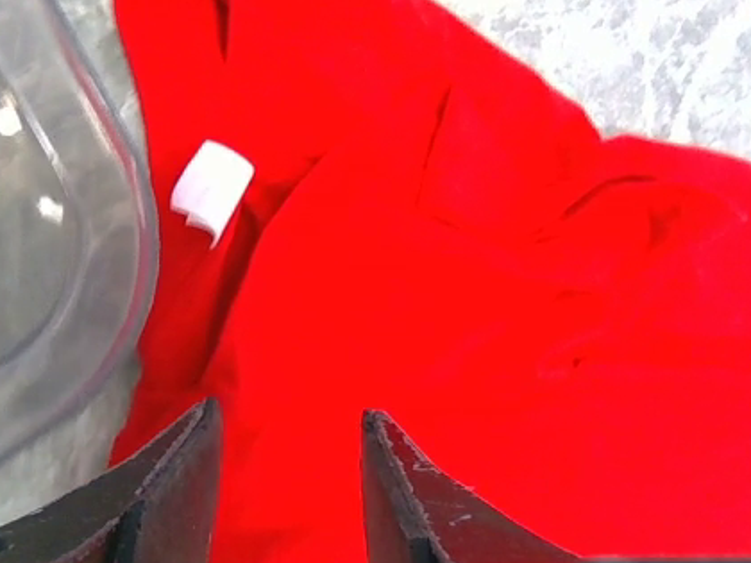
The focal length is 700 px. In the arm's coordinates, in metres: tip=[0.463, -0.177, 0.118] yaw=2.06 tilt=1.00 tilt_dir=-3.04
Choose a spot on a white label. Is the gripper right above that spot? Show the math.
White label: pixel (210, 188)
Spot straight below the gripper: (165, 397)
Gap right in the picture ≈ 0.008 m
Gap up in the picture ≈ 0.065 m
Picture right, in the arm's axes = (cos(yaw), sin(yaw)) = (cos(2.06), sin(2.06)) = (-0.470, 0.883)
Picture up, in the arm's axes = (-sin(yaw), cos(yaw)) = (-0.883, -0.470)
Move = gap right · picture right + gap up · picture up = 0.008 · (-0.470, 0.883) + 0.065 · (-0.883, -0.470) = (-0.061, -0.023) m
Goal = tip + move = (0.463, -0.177) + (-0.061, -0.023) = (0.402, -0.200) m
Distance to move = √((-0.061)² + (-0.023)²) = 0.065 m
Lined up (within 0.02 m)? 0.065 ≥ 0.02, so no
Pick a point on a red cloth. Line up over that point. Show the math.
Red cloth: pixel (628, 335)
Spot straight below the gripper: (165, 397)
Gap right in the picture ≈ 0.231 m
Gap up in the picture ≈ 0.024 m
Picture right, in the arm's axes = (cos(yaw), sin(yaw)) = (cos(2.06), sin(2.06)) = (-0.470, 0.883)
Picture up, in the arm's axes = (-sin(yaw), cos(yaw)) = (-0.883, -0.470)
Move = gap right · picture right + gap up · picture up = 0.231 · (-0.470, 0.883) + 0.024 · (-0.883, -0.470) = (-0.130, 0.193) m
Goal = tip + move = (0.463, -0.177) + (-0.130, 0.193) = (0.333, 0.016) m
Distance to move = √((-0.130)² + 0.193²) = 0.233 m
Lined up before moving (within 0.02 m)? 0.233 ≥ 0.02, so no
